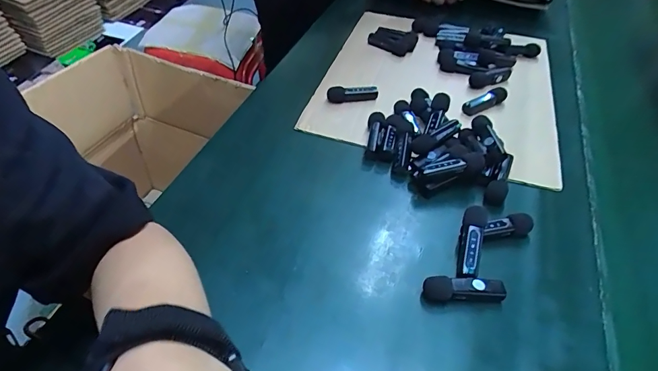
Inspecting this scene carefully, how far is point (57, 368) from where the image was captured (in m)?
0.276

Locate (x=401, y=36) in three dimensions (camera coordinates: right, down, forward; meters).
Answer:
(0.108, -0.222, 0.610)

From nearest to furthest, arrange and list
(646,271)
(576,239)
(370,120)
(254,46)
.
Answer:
(576,239), (370,120), (254,46), (646,271)

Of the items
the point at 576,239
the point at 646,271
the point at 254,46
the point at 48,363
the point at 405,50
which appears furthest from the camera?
the point at 646,271

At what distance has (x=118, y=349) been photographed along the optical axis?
131 millimetres

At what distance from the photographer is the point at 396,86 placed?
0.624 m

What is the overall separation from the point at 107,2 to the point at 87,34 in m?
0.217

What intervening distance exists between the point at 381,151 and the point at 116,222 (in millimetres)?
273

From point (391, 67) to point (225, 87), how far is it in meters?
0.287

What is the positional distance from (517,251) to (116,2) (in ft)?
8.256

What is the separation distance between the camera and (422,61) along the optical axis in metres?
0.600

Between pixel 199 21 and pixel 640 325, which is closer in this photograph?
pixel 199 21

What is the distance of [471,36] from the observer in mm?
609

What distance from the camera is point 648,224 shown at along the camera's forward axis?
1.542 m

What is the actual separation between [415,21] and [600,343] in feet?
1.716

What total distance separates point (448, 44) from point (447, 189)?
291mm

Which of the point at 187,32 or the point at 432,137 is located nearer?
the point at 432,137

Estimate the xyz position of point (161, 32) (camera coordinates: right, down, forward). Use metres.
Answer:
(-0.467, -0.427, 1.101)

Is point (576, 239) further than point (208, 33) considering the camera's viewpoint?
No

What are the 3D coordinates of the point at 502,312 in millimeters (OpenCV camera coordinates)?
(139, 103, 327)

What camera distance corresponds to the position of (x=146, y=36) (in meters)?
1.084

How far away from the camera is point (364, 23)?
67.6cm

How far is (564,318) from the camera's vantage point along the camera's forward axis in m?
0.323
